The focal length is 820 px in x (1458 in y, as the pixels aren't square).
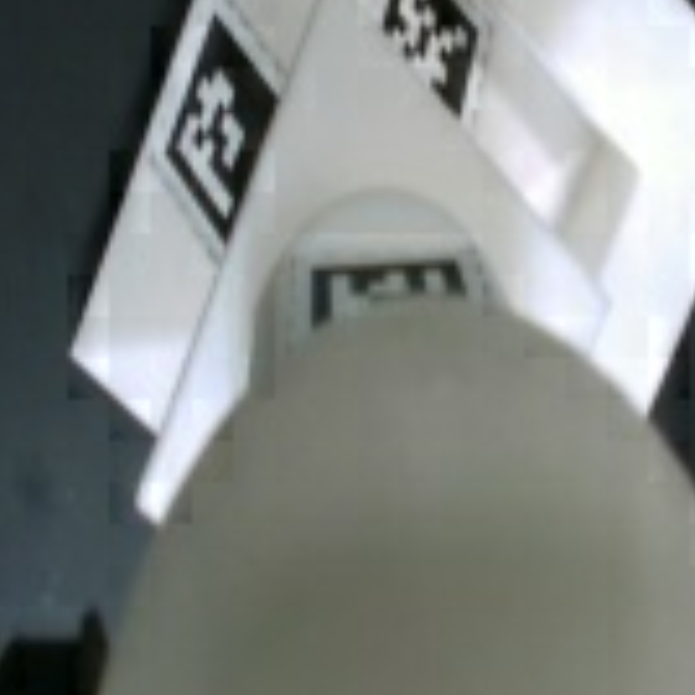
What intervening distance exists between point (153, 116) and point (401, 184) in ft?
0.229

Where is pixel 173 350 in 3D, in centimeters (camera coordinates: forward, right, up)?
(17.1, -3.6, 0.0)

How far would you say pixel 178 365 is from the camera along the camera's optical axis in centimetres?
17.3

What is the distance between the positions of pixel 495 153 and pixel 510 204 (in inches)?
2.00

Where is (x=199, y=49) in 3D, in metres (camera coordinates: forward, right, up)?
(0.167, -0.030, 0.034)

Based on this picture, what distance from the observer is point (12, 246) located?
0.182 m

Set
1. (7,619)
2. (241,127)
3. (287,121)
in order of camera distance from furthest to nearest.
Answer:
1. (7,619)
2. (241,127)
3. (287,121)

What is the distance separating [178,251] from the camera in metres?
0.169

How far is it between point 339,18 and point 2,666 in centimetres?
6.5

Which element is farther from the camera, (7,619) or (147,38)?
(7,619)

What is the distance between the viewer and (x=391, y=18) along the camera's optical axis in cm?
16.7

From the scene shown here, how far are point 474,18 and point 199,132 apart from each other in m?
0.060

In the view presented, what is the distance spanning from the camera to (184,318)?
169mm

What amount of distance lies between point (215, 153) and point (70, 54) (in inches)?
1.45

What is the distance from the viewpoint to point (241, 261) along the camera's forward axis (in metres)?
0.124

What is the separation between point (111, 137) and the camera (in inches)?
7.09

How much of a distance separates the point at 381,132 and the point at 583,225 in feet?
0.242

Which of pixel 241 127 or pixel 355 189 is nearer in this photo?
pixel 355 189

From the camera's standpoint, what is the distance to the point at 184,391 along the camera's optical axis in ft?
0.416

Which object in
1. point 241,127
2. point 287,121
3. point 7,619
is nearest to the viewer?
point 287,121

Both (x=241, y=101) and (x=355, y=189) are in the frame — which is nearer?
(x=355, y=189)

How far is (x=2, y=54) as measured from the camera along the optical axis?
0.174 metres

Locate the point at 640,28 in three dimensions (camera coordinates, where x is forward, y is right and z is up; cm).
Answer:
(16.1, 5.9, 3.6)
